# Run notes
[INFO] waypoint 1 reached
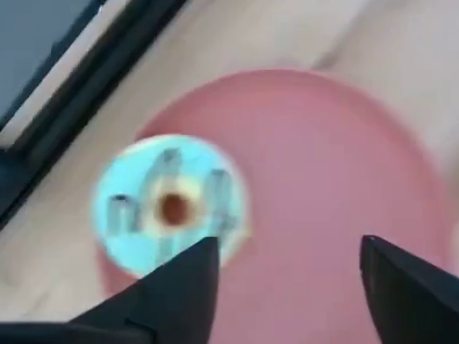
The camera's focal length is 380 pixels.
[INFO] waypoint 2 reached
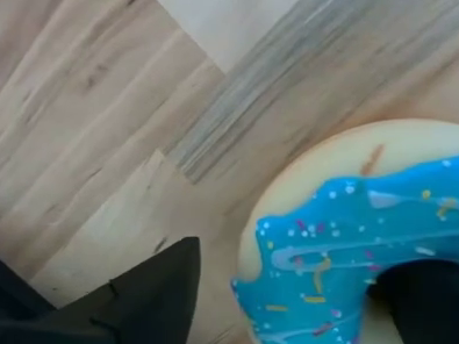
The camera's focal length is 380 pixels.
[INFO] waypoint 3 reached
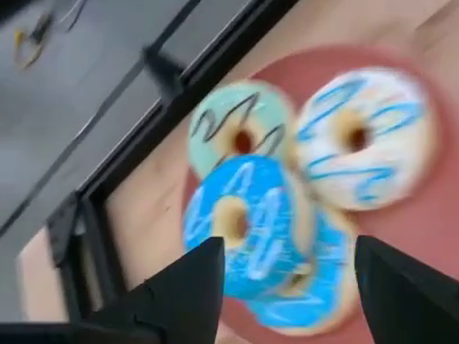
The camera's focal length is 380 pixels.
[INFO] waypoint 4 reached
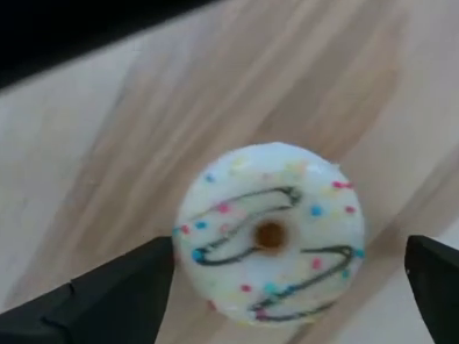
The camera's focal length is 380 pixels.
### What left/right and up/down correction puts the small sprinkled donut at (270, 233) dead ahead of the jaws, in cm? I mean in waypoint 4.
left by 0.7 centimetres / up by 1.1 centimetres

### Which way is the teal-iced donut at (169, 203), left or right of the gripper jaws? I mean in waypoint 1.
left

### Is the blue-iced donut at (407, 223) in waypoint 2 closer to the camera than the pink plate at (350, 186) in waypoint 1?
yes

